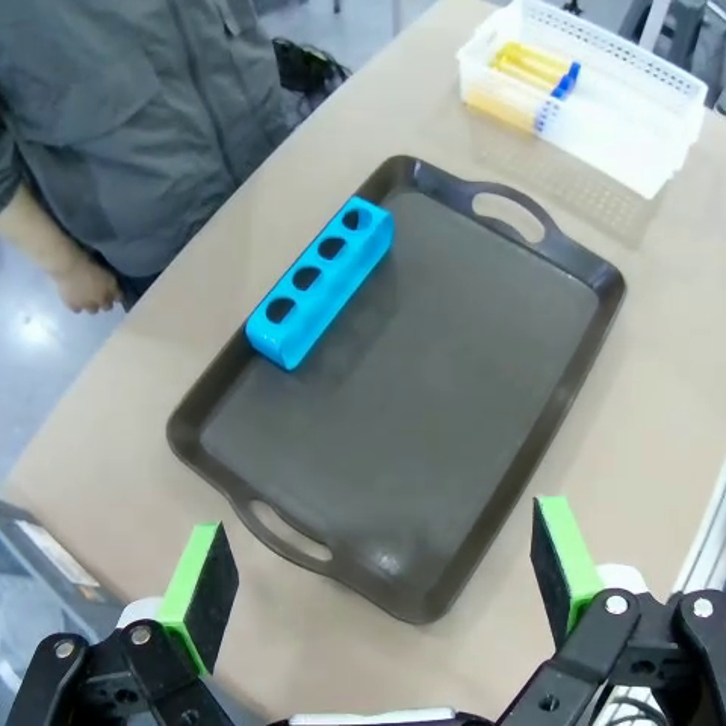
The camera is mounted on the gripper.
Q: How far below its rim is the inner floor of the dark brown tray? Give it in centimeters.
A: 2.4
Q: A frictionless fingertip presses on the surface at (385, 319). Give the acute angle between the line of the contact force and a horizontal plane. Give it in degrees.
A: 89
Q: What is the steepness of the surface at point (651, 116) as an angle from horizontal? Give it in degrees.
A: 12
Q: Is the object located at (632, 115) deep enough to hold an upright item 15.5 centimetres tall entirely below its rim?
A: nope
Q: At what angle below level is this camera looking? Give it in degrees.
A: 68
